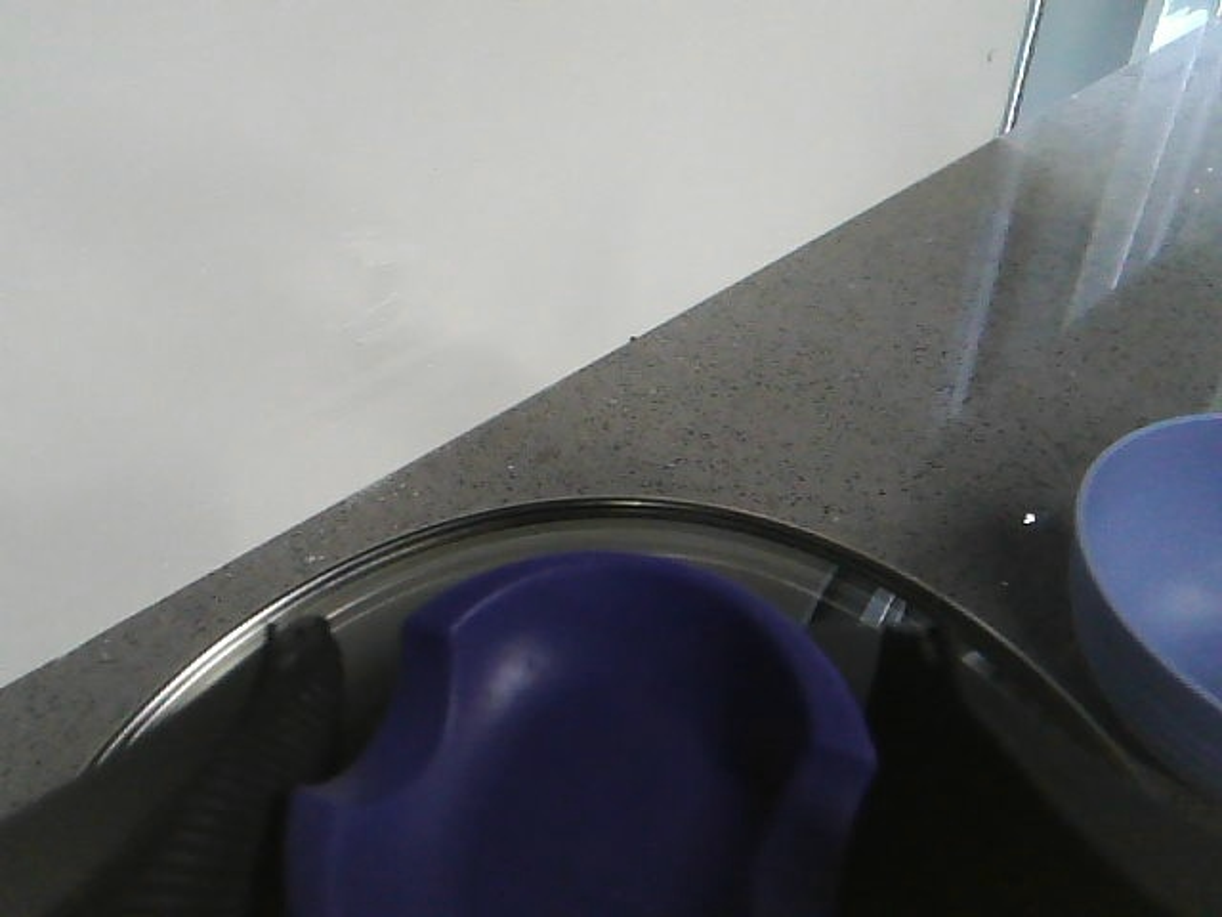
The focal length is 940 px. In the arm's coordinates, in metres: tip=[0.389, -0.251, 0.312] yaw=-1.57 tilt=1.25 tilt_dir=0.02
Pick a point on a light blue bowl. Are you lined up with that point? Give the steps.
Light blue bowl: at (1148, 558)
Where the gripper would land if lowered vertically: (608, 688)
Error right in the image ~ 0.191 m
Error up in the image ~ 0.166 m
Image right, in the arm's axes = (cos(yaw), sin(yaw)) = (cos(-1.57), sin(-1.57)) = (0.001, -1.000)
Image up, in the arm's axes = (-sin(yaw), cos(yaw)) = (1.000, 0.001)
Move = error right * image right + error up * image up = 0.191 * (0.001, -1.000) + 0.166 * (1.000, 0.001) = (0.166, -0.191) m
Goal = tip + move = (0.389, -0.251) + (0.166, -0.191) = (0.555, -0.442) m
Distance to move = sqrt(0.166**2 + (-0.191)**2) = 0.253 m
Lined up (within 0.02 m)? 0.253 >= 0.02, so no
